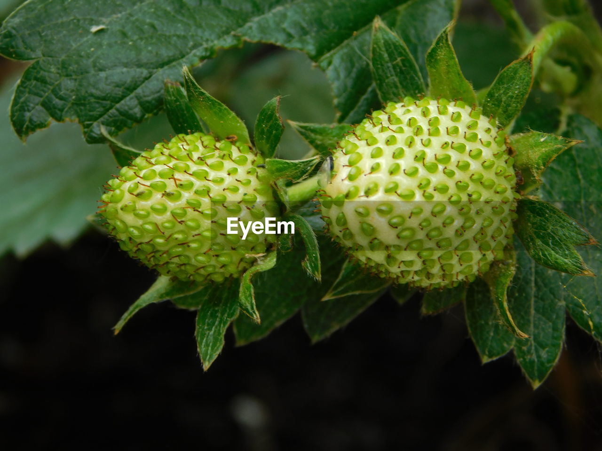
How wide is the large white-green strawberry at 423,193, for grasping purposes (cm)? ~2.1cm
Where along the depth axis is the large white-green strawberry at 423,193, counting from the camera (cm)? ~10.2cm
